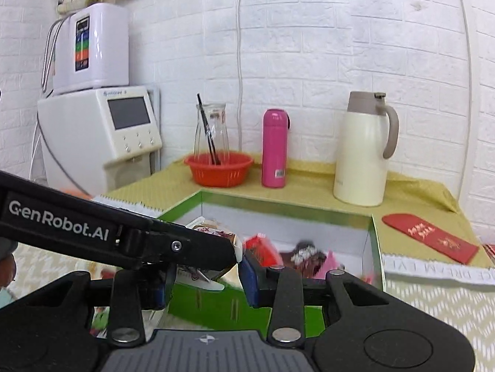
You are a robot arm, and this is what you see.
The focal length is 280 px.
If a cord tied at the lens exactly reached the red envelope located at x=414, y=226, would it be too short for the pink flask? yes
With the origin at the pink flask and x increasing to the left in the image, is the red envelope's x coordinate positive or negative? negative
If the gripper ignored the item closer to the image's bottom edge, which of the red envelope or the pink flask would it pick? the pink flask
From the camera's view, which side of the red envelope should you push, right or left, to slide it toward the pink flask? right
